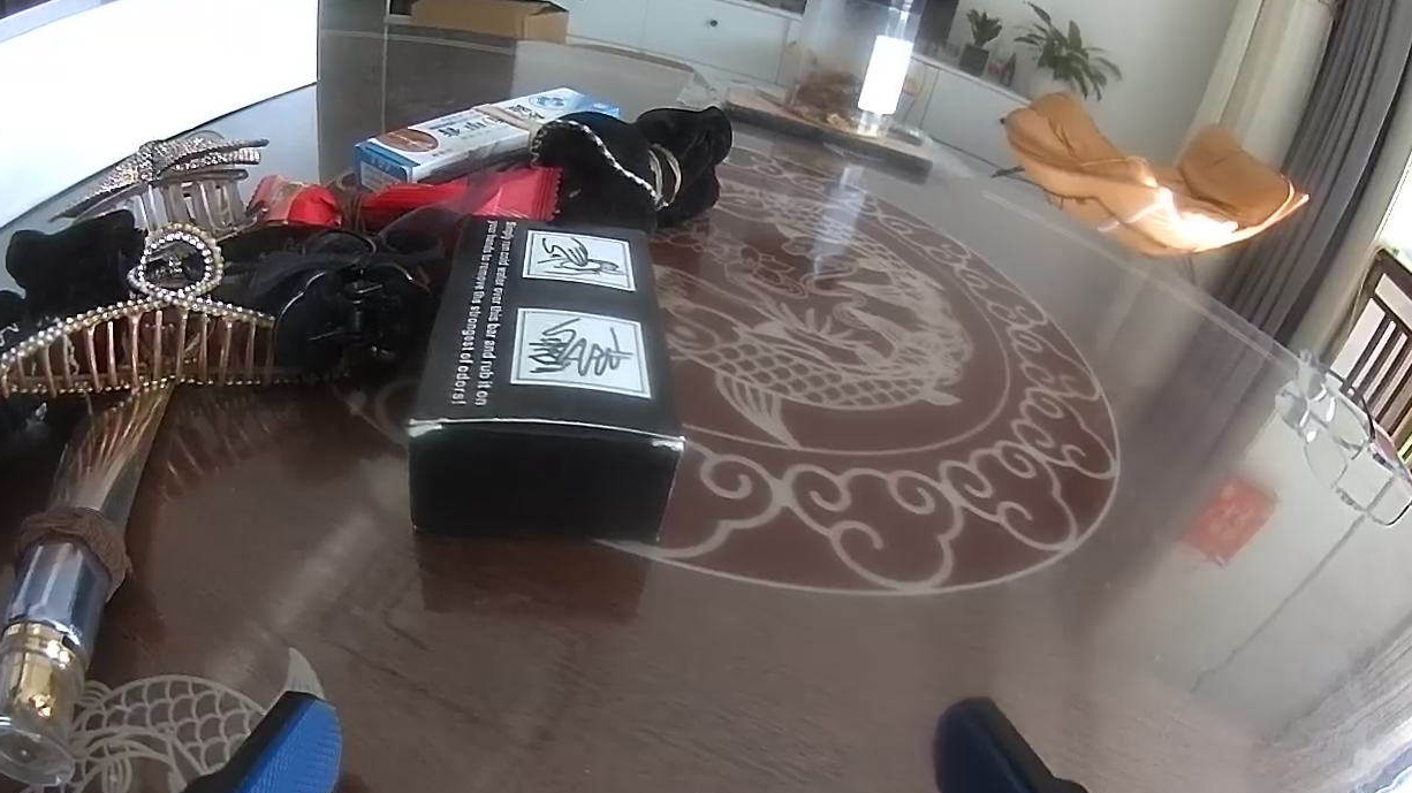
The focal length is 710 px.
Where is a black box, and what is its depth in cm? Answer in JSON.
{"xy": [545, 361], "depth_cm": 15.4}
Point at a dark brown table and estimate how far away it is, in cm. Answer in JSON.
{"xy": [850, 685], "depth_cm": 14.9}
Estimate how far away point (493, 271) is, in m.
0.179
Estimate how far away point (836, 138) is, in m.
0.448
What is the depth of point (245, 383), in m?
0.180
